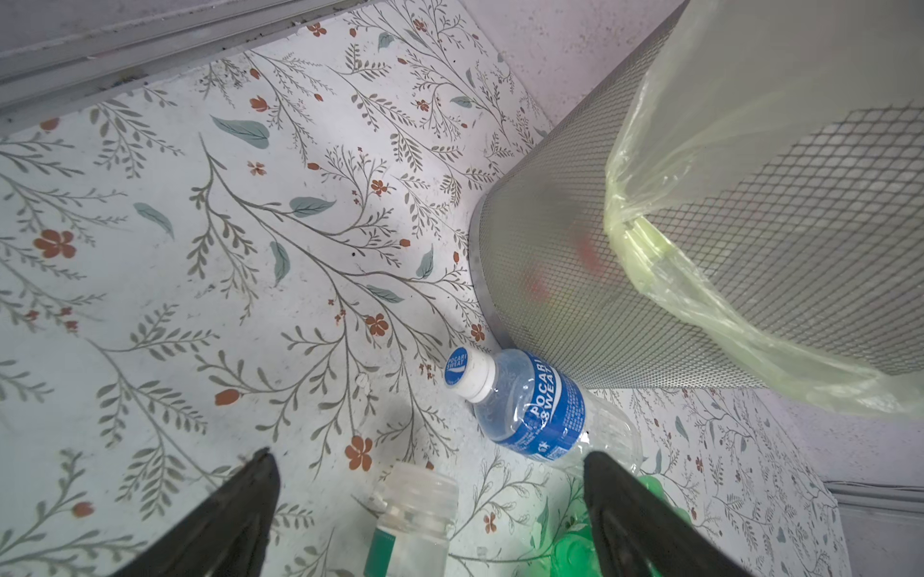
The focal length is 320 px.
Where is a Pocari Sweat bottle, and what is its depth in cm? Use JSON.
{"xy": [537, 413], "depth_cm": 19.8}
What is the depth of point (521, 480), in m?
0.246
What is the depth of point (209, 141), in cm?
20.4
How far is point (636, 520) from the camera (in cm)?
7.2
